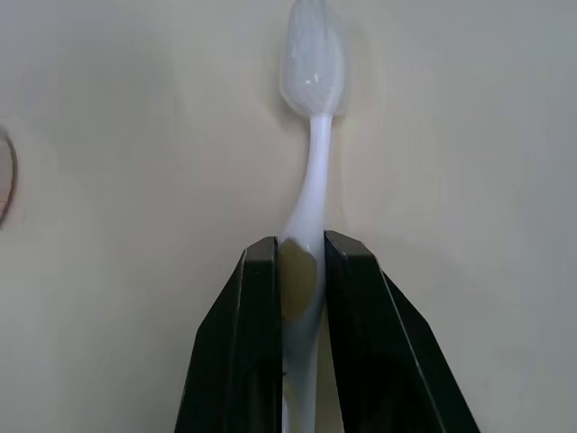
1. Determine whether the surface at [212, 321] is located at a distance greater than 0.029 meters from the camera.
Yes
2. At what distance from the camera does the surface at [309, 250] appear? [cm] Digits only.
8.9
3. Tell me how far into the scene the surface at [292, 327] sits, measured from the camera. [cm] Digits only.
8.1
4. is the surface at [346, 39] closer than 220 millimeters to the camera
Yes
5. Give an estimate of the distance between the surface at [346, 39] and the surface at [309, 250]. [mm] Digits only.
74
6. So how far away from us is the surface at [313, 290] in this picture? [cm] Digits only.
8.4
